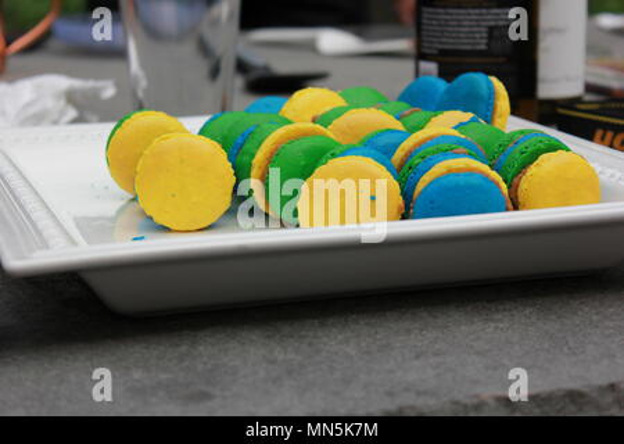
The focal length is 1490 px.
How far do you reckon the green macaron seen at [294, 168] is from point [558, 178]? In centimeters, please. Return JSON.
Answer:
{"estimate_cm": 12.1}
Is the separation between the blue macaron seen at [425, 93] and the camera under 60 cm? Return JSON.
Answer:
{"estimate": false}
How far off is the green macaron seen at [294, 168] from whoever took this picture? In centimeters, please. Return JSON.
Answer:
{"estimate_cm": 69.4}
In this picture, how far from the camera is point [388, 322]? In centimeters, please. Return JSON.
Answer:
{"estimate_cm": 62.2}
